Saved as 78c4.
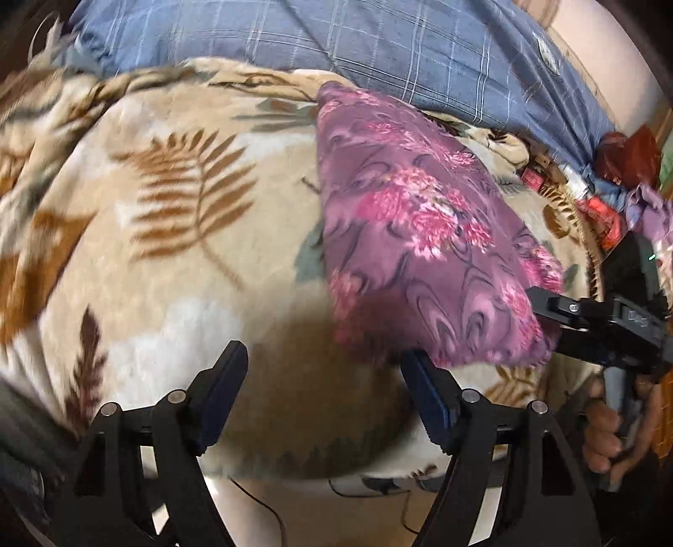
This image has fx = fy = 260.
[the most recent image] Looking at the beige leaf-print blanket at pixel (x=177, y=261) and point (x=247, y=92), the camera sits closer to the beige leaf-print blanket at pixel (x=177, y=261).
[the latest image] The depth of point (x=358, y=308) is 11.3 centimeters.
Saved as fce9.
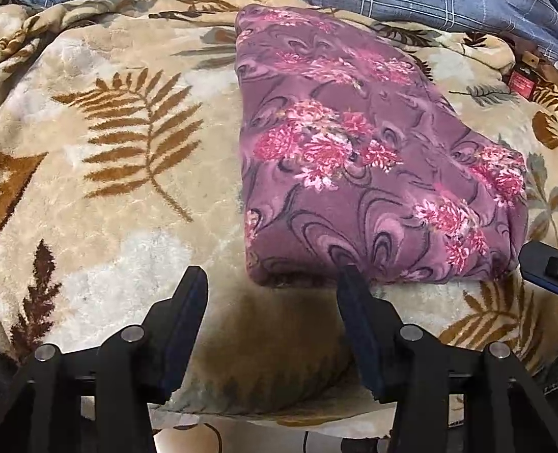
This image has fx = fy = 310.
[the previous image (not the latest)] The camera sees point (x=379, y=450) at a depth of 13.5 centimeters.
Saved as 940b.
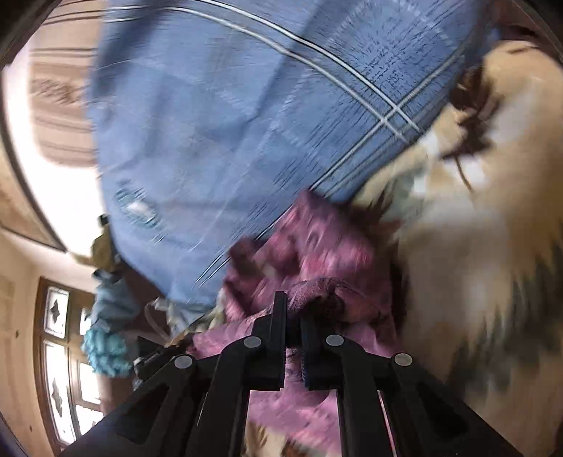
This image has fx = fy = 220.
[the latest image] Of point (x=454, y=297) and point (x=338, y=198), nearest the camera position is point (x=454, y=297).
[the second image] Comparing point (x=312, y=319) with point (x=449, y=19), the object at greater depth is point (x=449, y=19).
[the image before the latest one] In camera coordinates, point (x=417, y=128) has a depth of 20.0 centimeters.
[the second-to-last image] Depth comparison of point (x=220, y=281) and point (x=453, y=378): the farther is point (x=220, y=281).
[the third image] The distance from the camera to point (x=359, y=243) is 17.1 centimeters.
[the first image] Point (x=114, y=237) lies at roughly 14.1 centimeters from the camera.
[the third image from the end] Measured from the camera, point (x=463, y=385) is 16.4 centimeters away.
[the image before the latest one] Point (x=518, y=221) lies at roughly 17.8 centimeters from the camera.
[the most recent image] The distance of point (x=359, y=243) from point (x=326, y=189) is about 8.3 centimeters.
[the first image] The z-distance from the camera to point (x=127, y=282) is 13.2 centimeters.
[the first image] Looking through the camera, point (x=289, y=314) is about 15.1 centimeters away.
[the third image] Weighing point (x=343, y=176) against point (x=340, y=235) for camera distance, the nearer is point (x=340, y=235).
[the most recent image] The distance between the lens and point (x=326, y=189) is 23.3 centimeters.
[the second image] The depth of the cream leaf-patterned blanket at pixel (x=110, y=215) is 19.0 centimeters.
